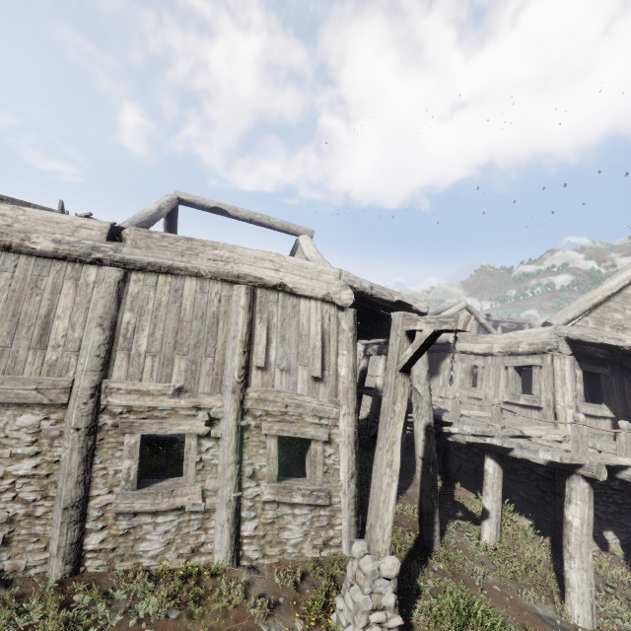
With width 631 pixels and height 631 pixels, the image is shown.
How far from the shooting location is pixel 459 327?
12.2 ft

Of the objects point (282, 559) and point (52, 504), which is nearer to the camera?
point (52, 504)

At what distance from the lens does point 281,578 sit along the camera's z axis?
5.41 m

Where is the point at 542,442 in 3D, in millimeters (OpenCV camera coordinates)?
(5762, 3213, 8000)

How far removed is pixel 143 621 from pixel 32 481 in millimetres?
2706

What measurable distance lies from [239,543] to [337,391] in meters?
3.31

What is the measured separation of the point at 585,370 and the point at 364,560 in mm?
9034

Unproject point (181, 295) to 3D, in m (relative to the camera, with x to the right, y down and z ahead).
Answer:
(-2.60, -0.39, 6.14)

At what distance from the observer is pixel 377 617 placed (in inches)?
169

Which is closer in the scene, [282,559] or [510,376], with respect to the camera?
[282,559]

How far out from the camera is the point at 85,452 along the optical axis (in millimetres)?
5156

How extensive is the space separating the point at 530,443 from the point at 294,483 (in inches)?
232

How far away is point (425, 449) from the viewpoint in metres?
7.25

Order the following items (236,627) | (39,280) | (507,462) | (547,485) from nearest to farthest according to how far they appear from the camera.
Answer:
(236,627) → (39,280) → (547,485) → (507,462)

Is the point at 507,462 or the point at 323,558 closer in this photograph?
the point at 323,558

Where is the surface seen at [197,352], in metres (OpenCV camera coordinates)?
(-2.27, 0.71, 6.09)

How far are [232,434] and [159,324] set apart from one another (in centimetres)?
247

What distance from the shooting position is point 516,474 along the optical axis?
32.1 feet

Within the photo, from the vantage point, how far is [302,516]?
20.4ft

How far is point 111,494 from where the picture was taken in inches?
208

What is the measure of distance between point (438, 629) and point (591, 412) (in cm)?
772

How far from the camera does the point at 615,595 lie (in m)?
6.63

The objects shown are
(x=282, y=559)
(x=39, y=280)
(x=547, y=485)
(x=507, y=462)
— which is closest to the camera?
(x=39, y=280)
